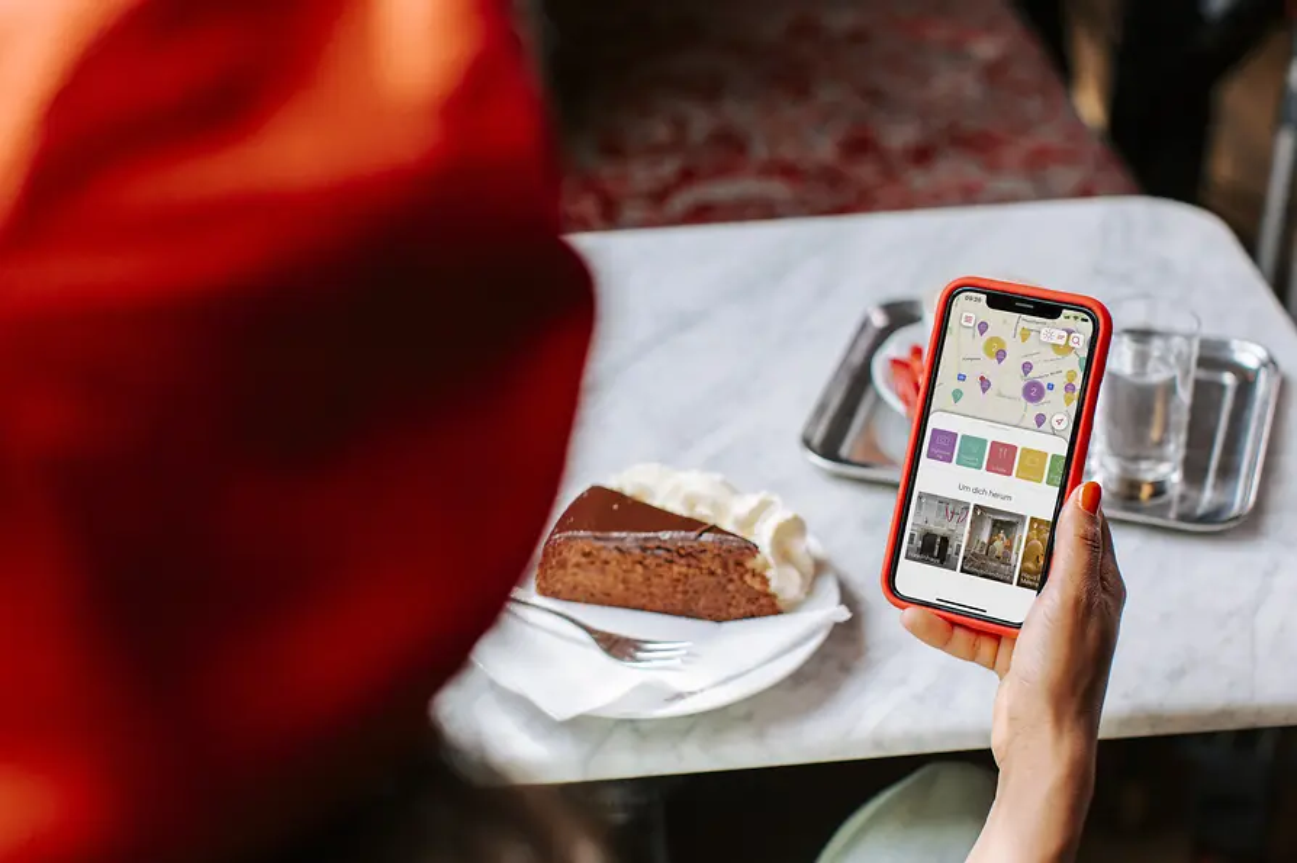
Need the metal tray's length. Around 241 millimetres
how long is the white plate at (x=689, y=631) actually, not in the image Around 159 millimetres
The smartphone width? Around 77 millimetres
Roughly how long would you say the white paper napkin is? Around 172 millimetres
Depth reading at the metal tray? Around 1118 millimetres
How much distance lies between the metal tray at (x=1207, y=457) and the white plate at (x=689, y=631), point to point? Around 302 millimetres
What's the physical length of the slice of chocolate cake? Around 111 millimetres
